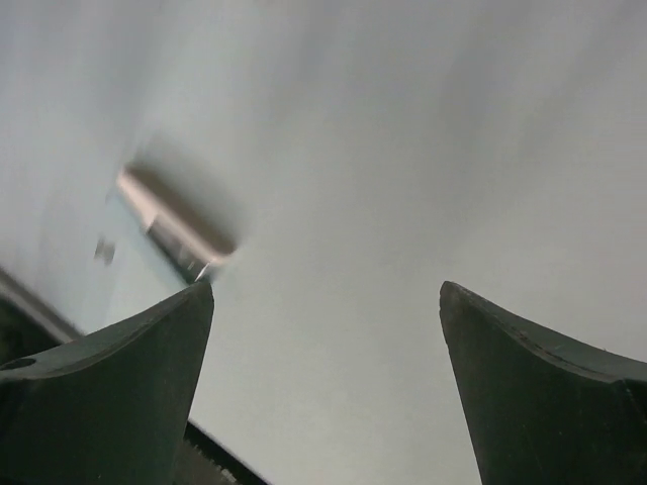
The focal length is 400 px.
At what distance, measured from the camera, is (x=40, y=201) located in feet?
1.182

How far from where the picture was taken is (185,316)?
120 millimetres

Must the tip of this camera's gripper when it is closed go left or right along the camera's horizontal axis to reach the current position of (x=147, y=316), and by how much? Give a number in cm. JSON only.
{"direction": "left", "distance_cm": 4.7}

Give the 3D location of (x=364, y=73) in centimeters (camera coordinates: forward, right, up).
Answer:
(24.1, 2.2, 10.5)

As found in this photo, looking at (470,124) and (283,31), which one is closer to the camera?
(470,124)

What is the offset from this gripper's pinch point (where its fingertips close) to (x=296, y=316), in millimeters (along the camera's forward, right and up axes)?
(146, -22, -36)

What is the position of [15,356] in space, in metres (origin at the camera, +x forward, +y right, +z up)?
(0.384, -0.307, -0.109)

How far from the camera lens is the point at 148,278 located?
0.336 m

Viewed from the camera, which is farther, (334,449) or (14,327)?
(14,327)

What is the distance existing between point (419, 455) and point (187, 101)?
0.308 m

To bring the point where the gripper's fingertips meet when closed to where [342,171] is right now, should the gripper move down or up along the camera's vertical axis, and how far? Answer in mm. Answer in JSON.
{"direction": "up", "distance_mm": 65}

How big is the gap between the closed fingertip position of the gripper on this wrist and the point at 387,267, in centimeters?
12.1

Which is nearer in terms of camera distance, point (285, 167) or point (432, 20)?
point (432, 20)

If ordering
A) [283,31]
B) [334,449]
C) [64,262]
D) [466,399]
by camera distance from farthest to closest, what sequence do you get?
[64,262] → [334,449] → [283,31] → [466,399]

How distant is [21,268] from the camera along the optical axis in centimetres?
38.9

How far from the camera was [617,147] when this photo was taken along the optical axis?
0.206 m

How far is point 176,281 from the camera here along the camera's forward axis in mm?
324

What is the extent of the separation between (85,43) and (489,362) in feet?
1.182

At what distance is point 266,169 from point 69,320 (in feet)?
0.875

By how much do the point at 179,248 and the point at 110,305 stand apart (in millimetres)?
126

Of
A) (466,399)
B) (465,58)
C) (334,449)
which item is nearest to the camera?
(466,399)

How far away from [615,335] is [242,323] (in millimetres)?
250

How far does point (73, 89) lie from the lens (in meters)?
0.319

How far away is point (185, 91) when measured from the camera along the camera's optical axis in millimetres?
285

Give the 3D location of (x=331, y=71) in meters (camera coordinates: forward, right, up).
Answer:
(0.247, 0.002, 0.109)

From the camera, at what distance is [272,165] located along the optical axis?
10.81 inches

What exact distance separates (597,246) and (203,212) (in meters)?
0.259
